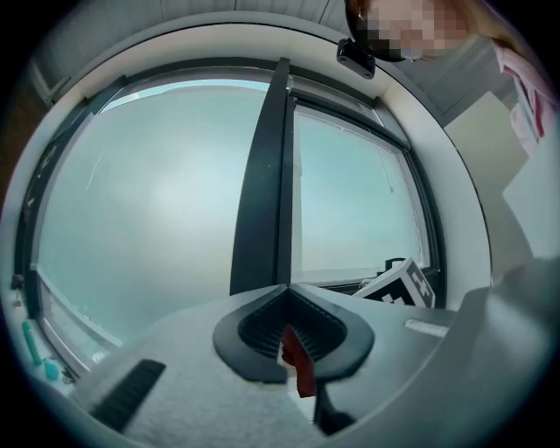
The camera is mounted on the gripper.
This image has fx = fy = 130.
[request] For this image, determine the depth of the spot at pixel (212, 316).
[reply] ~0.060m
[request] Kindly provide the distance between the spot at pixel (301, 171) and the spot at pixel (354, 234).
[reply] ~0.287m
[request] From where the camera sits, does the spot at pixel (308, 143) lie nearer than the spot at pixel (254, 142)?
[reply] no
[request] Distance of the spot at pixel (254, 142) relative to the spot at pixel (212, 316)?
[reply] ~0.347m
